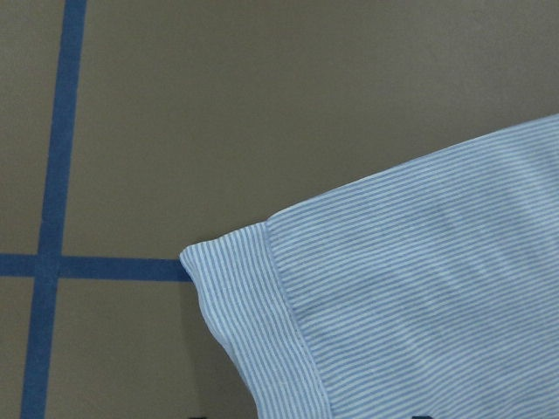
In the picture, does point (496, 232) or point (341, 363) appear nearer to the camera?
point (341, 363)

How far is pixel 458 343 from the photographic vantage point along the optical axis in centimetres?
19.3

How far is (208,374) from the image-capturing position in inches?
7.18

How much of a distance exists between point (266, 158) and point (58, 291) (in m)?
0.112

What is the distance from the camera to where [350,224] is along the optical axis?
0.196 m

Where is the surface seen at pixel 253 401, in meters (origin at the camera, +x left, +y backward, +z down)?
(0.012, -0.183, 0.085)

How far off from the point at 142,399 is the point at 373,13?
22.0 cm

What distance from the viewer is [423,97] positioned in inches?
8.37

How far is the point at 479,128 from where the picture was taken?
21.5cm

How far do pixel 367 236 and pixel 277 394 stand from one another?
82 mm

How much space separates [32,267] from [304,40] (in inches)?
6.62

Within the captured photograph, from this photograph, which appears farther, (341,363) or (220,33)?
(220,33)

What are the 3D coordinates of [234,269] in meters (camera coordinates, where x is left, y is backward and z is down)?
(0.020, -0.183, 0.026)

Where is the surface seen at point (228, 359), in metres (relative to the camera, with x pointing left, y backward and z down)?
(0.023, -0.184, 0.067)

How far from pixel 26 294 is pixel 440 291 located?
0.189m

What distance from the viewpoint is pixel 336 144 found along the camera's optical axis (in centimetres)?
20.3

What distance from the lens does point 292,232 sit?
0.192 metres

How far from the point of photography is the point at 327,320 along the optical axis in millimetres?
185

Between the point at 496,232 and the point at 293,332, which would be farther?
the point at 496,232

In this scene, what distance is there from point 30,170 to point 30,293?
0.055 meters

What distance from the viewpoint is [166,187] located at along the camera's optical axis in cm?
19.0
